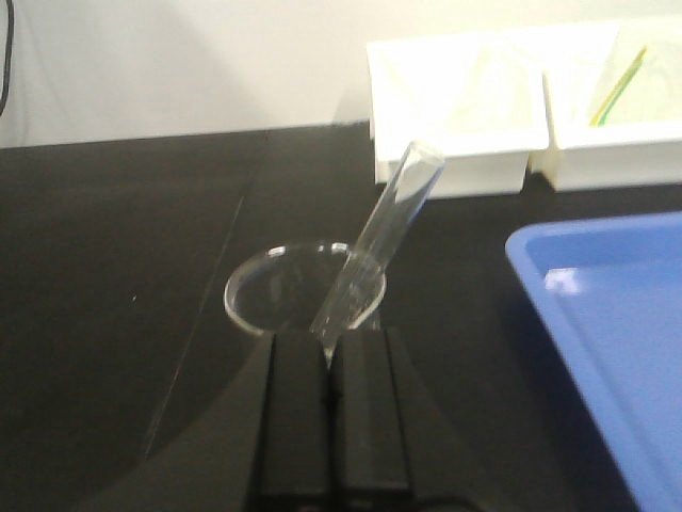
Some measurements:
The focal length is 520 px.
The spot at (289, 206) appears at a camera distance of 540 millimeters.
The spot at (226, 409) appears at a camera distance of 84 millimeters.
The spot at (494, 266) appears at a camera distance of 412 millimeters.
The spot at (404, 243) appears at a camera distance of 455 millimeters.
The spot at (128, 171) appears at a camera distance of 671 millimeters.
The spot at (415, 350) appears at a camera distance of 342 millimeters.
